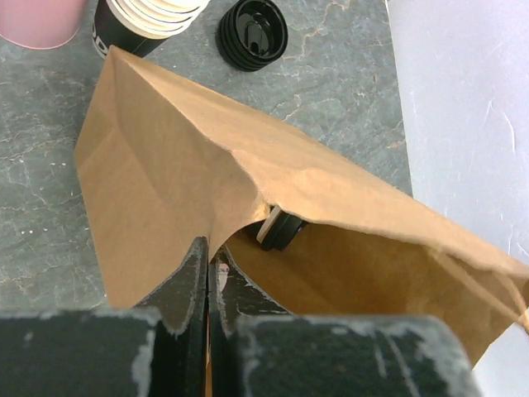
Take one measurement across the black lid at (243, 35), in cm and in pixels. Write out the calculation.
True size ≈ 9.7 cm
Opposite edges: (216, 35), (287, 35)
Size in the image = 287 - 216 = 71 px
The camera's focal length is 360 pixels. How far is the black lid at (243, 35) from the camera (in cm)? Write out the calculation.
Distance from the camera = focal length * true size / size in the image = 360 * 9.7 / 71 = 49.2 cm
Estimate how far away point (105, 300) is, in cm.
39.3
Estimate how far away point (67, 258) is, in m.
0.376
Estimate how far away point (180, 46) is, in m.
0.471
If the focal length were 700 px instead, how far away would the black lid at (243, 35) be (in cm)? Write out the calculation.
Distance from the camera = focal length * true size / size in the image = 700 * 9.7 / 71 = 95.6 cm
